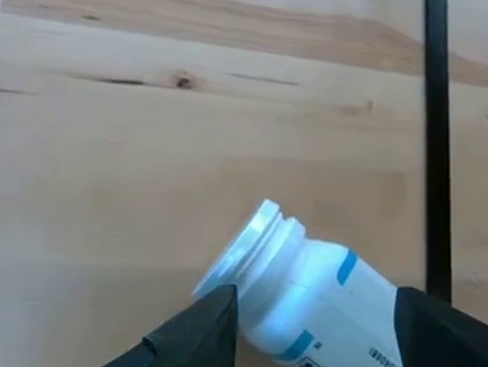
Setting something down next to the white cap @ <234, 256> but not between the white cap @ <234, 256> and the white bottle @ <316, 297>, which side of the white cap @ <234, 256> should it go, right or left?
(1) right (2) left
2
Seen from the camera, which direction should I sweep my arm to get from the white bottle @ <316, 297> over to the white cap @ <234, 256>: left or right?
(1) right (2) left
2
